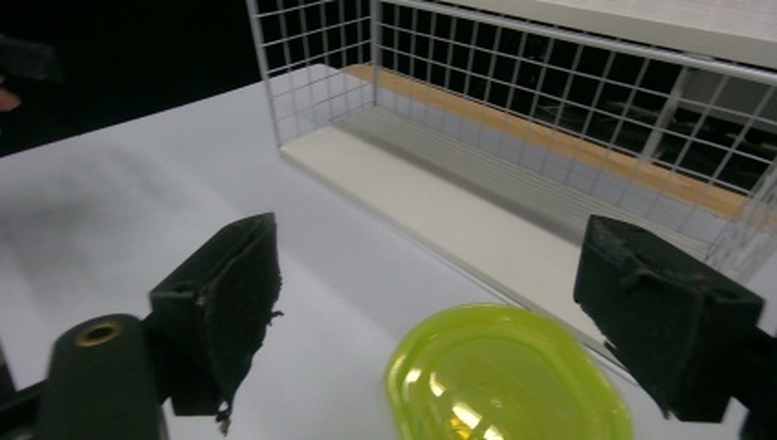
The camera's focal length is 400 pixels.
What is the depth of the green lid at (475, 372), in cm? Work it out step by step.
Actual size ≈ 10.3 cm
Opposite edges: (385, 372), (600, 372)
Size in pixels = 600 - 385 = 215 px
Depth = focal length · actual size / size in pixels = 400 · 10.3 / 215 = 19.2 cm
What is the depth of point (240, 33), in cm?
71.1
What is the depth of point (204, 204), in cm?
38.5
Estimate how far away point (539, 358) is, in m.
0.197
